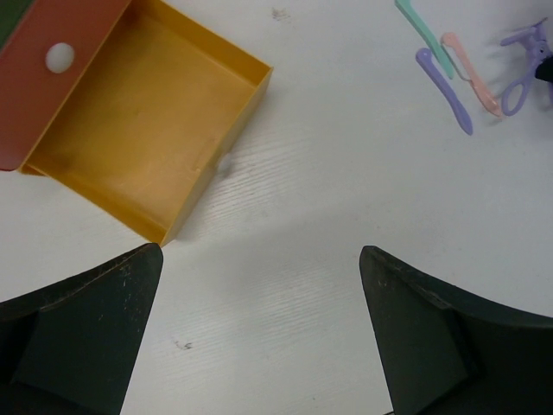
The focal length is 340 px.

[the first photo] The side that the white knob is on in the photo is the left.
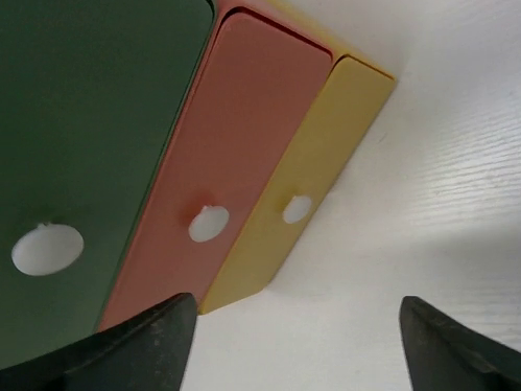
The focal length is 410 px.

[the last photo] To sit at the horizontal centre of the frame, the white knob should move right.
